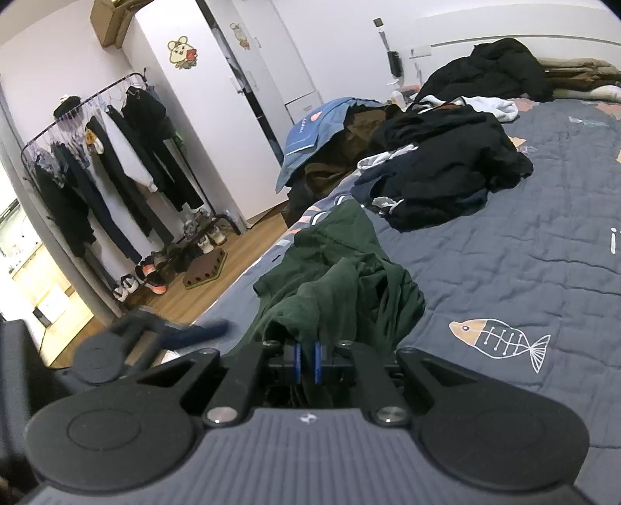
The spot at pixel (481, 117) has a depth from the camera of 0.53 m.
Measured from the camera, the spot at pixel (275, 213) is 2.04 m away.
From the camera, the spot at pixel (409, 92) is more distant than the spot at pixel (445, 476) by 1.54 m.
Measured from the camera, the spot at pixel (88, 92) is 1.28 m away.
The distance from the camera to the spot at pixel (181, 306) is 1.59 m.
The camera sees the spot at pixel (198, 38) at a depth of 1.27 m.
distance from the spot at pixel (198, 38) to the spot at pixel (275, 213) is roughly 1.34 m
